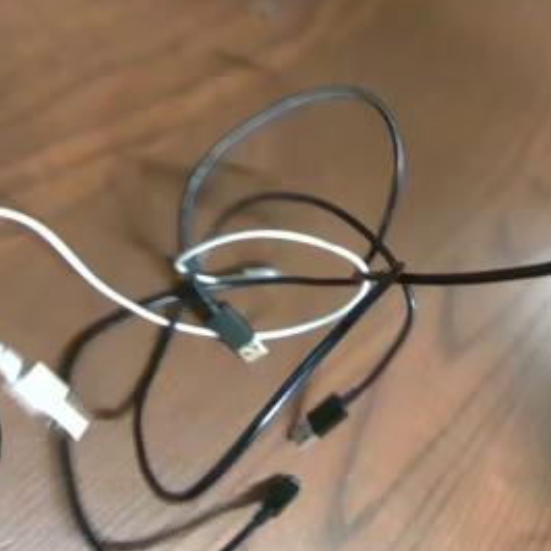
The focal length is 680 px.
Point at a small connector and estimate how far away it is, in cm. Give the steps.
Pixel: (326, 415)
Edge pixels: (292, 442), (345, 402)
Apparent span = √((345 - 292)² + (442 - 402)²) = 66 px
Real span ≈ 3.6 cm
Depth = focal length × real span / apparent span = 680 × 3.6 / 66 = 37.1 cm
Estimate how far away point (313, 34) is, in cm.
46.8
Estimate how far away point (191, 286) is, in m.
0.363
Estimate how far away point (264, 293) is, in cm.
38.7
